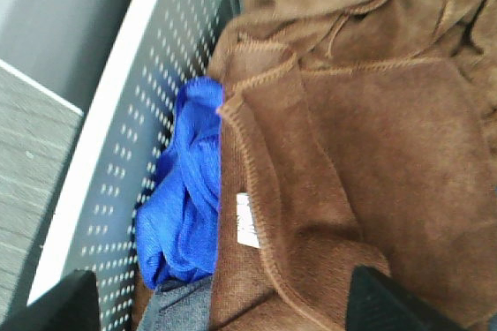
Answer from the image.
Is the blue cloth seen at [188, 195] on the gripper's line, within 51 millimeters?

yes

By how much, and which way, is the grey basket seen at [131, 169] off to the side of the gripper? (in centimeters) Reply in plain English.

The side-to-side move that centers the gripper on the grey basket seen at [131, 169] is 4.8 centimeters left.

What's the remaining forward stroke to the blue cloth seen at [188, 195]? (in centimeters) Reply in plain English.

In the gripper's forward direction, the gap from the tips to the blue cloth seen at [188, 195] measures 15.3 centimeters.

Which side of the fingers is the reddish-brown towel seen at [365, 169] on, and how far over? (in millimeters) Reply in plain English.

Relative to the jaws, the side-to-side position of the reddish-brown towel seen at [365, 169] is 87 millimeters right.

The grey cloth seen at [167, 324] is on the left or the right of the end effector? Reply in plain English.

Compared with the jaws, the grey cloth seen at [167, 324] is off to the left.

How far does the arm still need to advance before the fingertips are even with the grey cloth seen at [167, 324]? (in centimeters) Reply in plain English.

Moving straight along its axis, the tool tip reaches the level of the grey cloth seen at [167, 324] after 10.9 centimeters.

